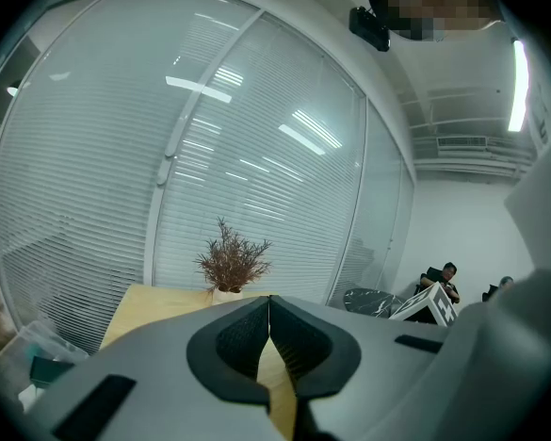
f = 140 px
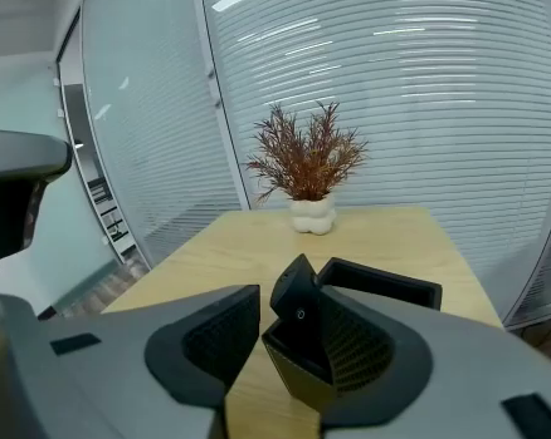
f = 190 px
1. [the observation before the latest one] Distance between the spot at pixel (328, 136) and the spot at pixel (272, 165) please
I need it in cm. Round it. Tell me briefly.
approx 46 centimeters
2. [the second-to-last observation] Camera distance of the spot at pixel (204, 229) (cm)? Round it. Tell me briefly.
About 51 centimeters.
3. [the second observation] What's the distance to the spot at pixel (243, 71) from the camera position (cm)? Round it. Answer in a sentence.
The depth is 46 centimeters.
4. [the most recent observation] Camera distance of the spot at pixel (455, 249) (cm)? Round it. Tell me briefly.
Roughly 27 centimeters from the viewpoint.
